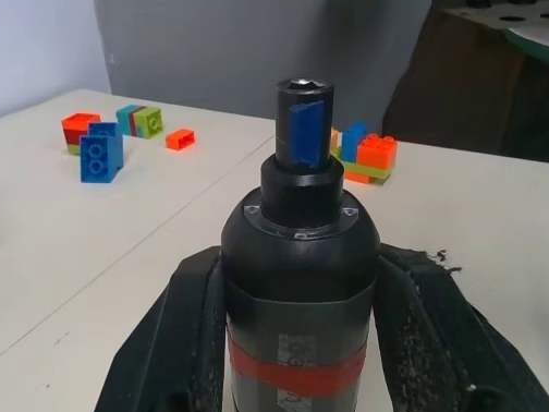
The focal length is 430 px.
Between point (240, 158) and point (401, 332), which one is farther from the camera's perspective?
point (240, 158)

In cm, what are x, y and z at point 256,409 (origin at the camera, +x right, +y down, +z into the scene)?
(-0.4, 4.8, 10.1)

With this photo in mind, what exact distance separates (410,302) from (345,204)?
25 millimetres

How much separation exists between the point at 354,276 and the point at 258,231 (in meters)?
0.020

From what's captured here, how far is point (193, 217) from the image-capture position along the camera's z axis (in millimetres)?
377

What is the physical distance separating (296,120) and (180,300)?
3.8 centimetres

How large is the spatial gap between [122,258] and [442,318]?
0.293 meters

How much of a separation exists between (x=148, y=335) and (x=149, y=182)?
38.2 centimetres

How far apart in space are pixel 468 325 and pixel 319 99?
0.044 m

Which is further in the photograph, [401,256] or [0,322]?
[0,322]

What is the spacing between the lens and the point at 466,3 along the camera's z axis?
106 millimetres

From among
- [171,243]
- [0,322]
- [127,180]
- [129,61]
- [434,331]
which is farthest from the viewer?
[129,61]

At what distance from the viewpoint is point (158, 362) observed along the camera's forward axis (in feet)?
0.205

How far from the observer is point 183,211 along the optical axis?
0.385m

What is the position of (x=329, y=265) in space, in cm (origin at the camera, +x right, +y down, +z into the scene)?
(1.0, 1.1, 7.9)

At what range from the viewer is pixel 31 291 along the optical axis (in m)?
0.290

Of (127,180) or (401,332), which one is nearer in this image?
(401,332)

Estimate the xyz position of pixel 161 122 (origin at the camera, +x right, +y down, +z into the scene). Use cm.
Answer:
(-14.4, -10.6, 55.5)

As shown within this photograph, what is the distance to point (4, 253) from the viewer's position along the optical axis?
32.8 centimetres

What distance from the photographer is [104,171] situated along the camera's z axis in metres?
0.435

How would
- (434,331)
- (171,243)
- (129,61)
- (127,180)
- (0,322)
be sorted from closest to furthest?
(434,331) < (0,322) < (171,243) < (127,180) < (129,61)

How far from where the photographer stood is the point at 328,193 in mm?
81

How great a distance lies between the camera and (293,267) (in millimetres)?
79
